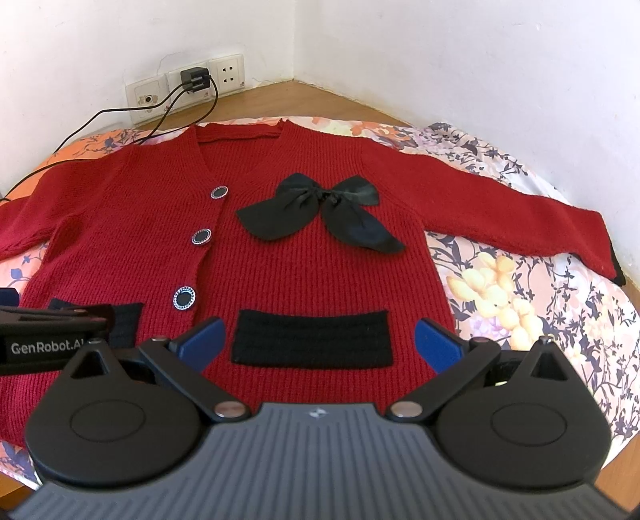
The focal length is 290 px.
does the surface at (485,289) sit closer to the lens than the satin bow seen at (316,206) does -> yes
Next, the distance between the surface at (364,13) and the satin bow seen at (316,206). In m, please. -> 0.466 metres
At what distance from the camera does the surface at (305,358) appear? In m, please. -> 0.211 metres
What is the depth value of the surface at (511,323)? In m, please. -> 0.246 metres
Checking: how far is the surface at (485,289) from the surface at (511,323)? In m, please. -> 0.047 metres
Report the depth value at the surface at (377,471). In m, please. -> 0.039 metres
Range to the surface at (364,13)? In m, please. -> 0.462 metres
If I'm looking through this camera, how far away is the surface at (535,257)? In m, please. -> 0.310 metres
